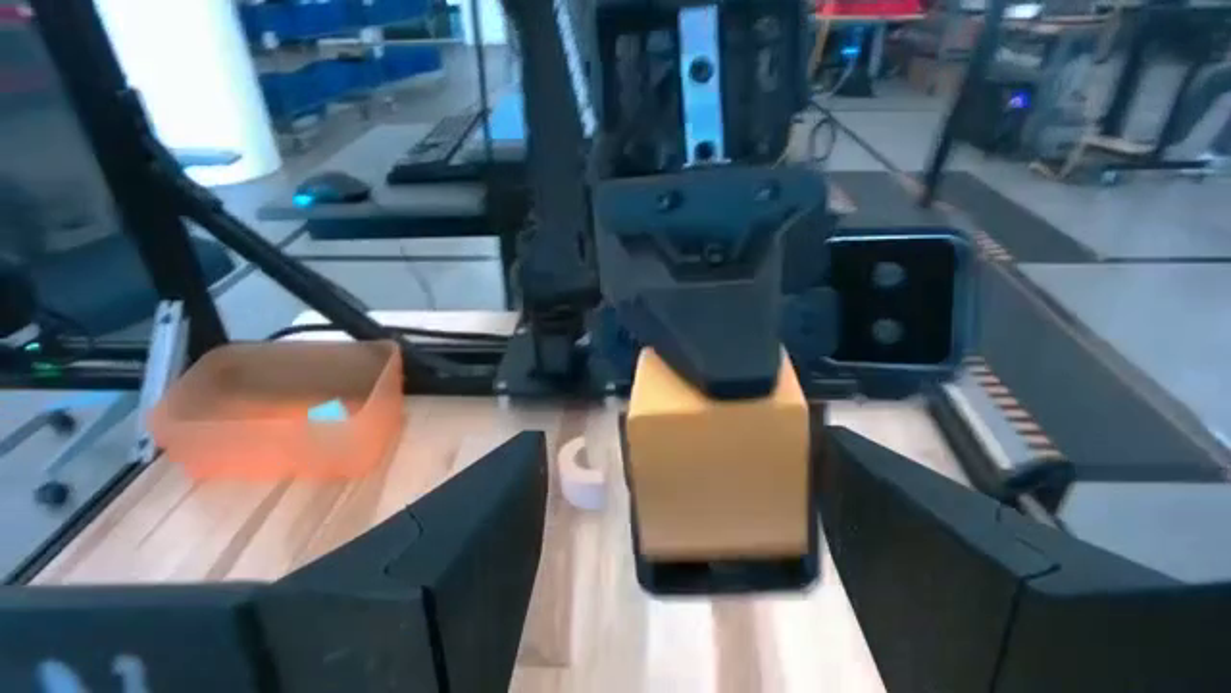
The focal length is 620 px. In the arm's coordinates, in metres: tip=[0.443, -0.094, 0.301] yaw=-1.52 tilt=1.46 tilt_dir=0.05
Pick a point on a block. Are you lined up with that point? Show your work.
Block: pixel (716, 462)
Going straight down, the gripper lands at: (682, 456)
Offset right in the image ≈ 0.006 m
Offset up in the image ≈ -0.001 m
Image right, in the arm's axes = (cos(yaw), sin(yaw)) = (cos(-1.52), sin(-1.52)) = (0.051, -0.999)
Image up, in the arm's axes = (-sin(yaw), cos(yaw)) = (0.999, 0.051)
Move = offset right × image right + offset up × image up = 0.006 × (0.051, -0.999) + (-0.001) × (0.999, 0.051) = (-0.001, -0.006) m
Goal = tip + move = (0.443, -0.094) + (-0.001, -0.006) = (0.442, -0.100) m
Length of the move = √((-0.001)² + (-0.006)²) = 0.006 m
Lined up (within 0.02 m)? 0.006 < 0.02, so yes
